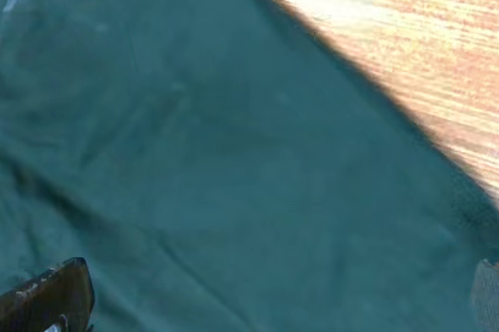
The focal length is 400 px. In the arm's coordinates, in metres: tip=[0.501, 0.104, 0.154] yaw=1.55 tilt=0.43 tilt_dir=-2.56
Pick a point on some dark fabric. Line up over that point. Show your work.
Dark fabric: pixel (145, 134)
Spot straight below the gripper: (357, 171)
Error right in the image ≈ -0.155 m
Error up in the image ≈ 0.020 m
Image right, in the arm's axes = (cos(yaw), sin(yaw)) = (cos(1.55), sin(1.55)) = (0.021, 1.000)
Image up, in the arm's axes = (-sin(yaw), cos(yaw)) = (-1.000, 0.021)
Move = error right · image right + error up · image up = -0.155 · (0.021, 1.000) + 0.020 · (-1.000, 0.021) = (-0.023, -0.155) m
Target = tip + move = (0.501, 0.104) + (-0.023, -0.155) = (0.478, -0.051) m
Distance to move = √((-0.023)² + (-0.155)²) = 0.157 m
Lined up before the move (within 0.02 m)? 0.157 ≥ 0.02, so no
